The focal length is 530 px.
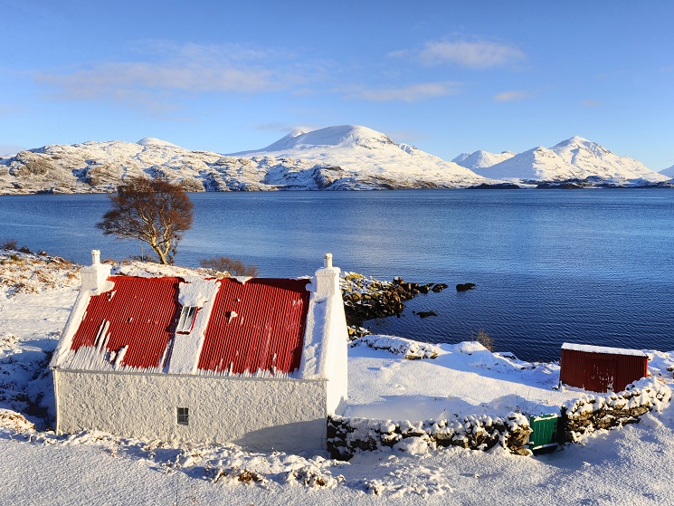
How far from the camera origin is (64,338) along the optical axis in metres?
18.8

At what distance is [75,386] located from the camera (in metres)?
18.4

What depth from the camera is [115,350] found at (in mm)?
18623

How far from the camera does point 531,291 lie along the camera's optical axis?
54.5 metres

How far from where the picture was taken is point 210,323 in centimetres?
1922

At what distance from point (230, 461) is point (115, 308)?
7.63 meters

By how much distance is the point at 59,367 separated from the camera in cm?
1826

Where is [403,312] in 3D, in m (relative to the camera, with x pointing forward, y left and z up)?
(48.08, -6.06, -5.41)

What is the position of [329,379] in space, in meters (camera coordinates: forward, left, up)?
(17.52, 0.23, -4.17)

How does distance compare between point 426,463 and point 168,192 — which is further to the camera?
point 168,192

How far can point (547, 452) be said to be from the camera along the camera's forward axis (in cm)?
1776

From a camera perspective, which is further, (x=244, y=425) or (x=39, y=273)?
(x=39, y=273)

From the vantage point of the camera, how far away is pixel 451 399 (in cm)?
2000

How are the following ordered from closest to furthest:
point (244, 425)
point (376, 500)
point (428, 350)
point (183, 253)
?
point (376, 500)
point (244, 425)
point (428, 350)
point (183, 253)

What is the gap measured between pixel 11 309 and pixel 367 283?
31.3 metres

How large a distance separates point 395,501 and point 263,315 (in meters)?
7.95

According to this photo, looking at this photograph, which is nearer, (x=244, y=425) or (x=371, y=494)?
(x=371, y=494)

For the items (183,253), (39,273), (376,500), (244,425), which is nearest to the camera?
(376,500)

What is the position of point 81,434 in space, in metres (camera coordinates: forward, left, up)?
(17.63, 8.38, -5.98)

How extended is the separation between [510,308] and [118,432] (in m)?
37.9

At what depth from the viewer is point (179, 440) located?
18136 millimetres

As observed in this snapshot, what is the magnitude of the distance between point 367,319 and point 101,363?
100ft

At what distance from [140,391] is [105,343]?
89.2 inches
